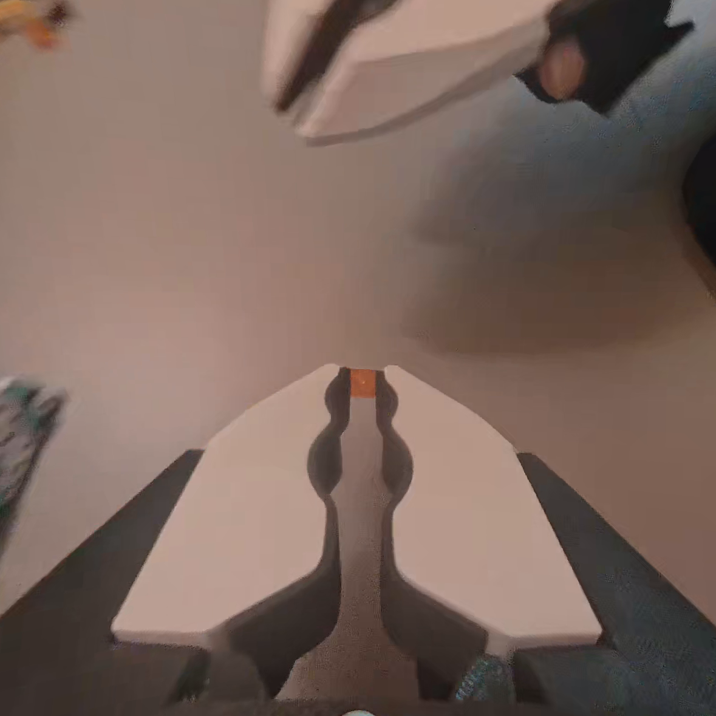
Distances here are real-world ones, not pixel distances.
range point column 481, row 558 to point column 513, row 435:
114 millimeters
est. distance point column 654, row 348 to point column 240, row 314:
163 millimeters
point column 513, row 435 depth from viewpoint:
178 millimeters
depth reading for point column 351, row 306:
198 millimeters
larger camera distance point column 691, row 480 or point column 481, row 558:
Point column 691, row 480
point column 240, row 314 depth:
197 millimeters
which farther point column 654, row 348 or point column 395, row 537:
Point column 654, row 348
